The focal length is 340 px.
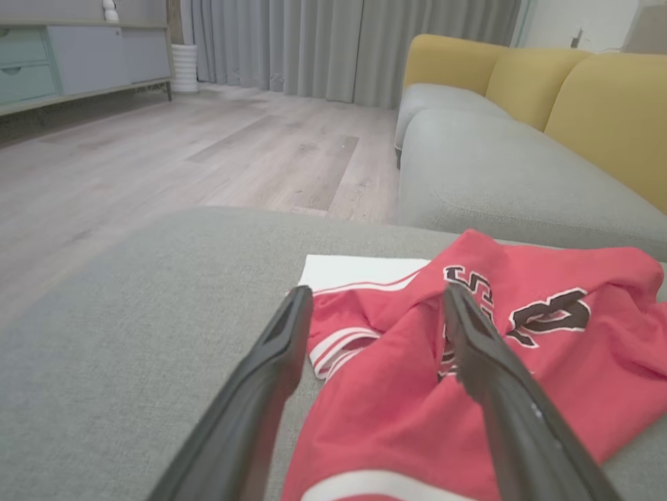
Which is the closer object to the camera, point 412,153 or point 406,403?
point 406,403

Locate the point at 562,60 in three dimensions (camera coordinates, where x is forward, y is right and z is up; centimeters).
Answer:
(139.0, 100.6, 84.2)

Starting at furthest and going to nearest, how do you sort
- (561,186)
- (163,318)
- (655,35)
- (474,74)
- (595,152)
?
(474,74), (655,35), (595,152), (561,186), (163,318)

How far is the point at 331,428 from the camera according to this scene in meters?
0.158

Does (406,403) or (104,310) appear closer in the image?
(406,403)

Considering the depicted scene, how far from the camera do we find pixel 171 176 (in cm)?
148.1

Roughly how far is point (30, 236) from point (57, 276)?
259 mm

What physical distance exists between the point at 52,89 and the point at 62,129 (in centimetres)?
20.9

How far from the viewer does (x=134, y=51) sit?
7.516 ft

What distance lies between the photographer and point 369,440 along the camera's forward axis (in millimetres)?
153

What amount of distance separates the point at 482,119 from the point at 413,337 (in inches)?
53.22

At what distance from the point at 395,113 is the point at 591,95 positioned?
2388mm

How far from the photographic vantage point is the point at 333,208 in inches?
52.30

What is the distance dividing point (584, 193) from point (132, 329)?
78.9 cm

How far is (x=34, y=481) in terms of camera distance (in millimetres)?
176

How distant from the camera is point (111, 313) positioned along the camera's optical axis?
0.283 m

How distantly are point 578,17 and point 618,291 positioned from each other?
242.6 cm

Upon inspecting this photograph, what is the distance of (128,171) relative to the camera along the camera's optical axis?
58.85 inches

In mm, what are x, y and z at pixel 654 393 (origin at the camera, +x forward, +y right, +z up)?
(198, 220, -98)

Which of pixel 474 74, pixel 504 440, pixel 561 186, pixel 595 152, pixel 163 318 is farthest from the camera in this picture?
pixel 474 74

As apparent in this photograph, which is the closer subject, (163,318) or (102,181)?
(163,318)

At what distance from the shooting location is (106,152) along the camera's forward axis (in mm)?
1669

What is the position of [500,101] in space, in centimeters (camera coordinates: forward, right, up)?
(204.3, 104.8, 94.1)
